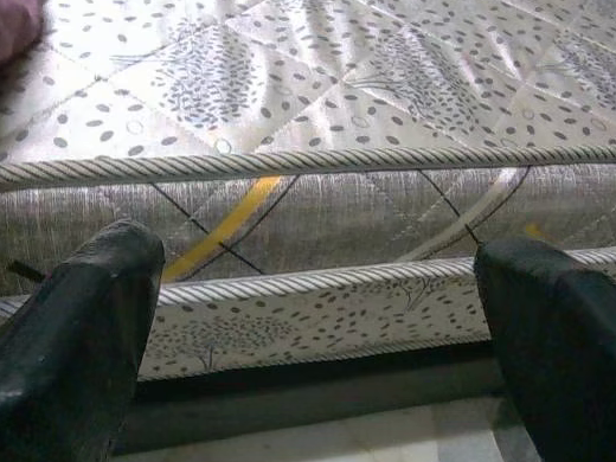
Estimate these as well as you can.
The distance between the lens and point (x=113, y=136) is 0.251 m.
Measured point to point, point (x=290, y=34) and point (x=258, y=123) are 0.099 m apart.
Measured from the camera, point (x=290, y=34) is 0.340 m away.
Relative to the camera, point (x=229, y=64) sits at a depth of 0.306 m.
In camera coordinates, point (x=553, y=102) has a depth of 0.350 m.
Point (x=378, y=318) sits 0.361 m from the camera.
